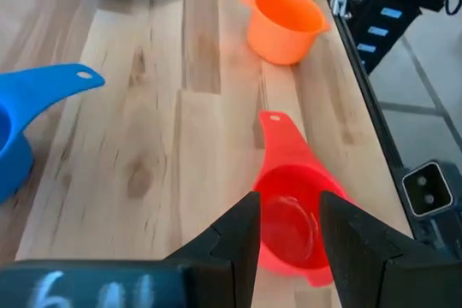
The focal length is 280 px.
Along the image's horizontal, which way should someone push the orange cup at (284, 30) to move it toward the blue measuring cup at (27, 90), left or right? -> left
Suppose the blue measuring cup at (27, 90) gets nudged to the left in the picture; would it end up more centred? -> no
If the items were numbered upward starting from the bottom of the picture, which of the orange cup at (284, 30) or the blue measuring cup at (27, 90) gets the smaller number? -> the blue measuring cup
